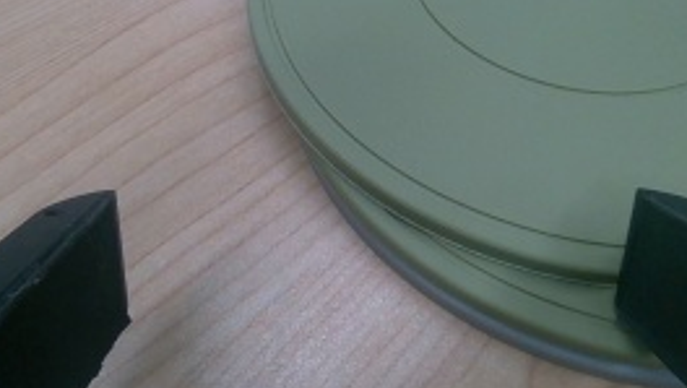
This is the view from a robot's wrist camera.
Give a pixel on any green plates, and its distance along the optical axis in inches.
(542, 53), 5.0 in
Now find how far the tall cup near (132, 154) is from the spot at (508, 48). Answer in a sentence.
This photo doesn't show any tall cup.
Estimate the distance between the camera and the spot at (469, 246). Answer in a sentence.
From the look of it, the spot at (469, 246) is 4.3 in from the camera.
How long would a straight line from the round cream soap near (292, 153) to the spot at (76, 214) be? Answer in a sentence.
No round cream soap in view, so I can't say.
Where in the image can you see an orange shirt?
This image doesn't seem to have an orange shirt in it.
